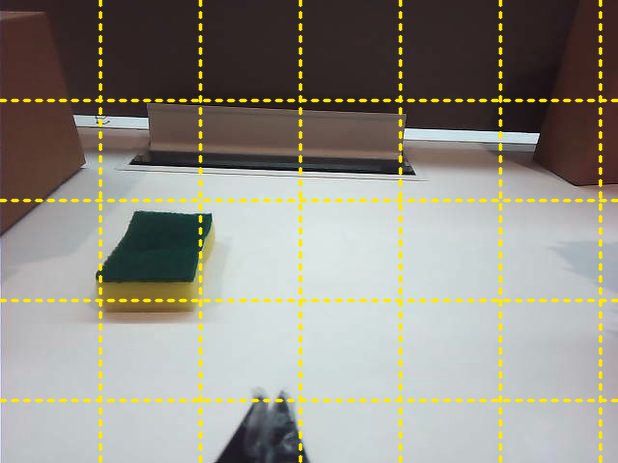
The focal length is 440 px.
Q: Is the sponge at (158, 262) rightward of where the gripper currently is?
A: No
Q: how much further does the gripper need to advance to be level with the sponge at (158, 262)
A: 21.0 centimetres in the pointing direction.
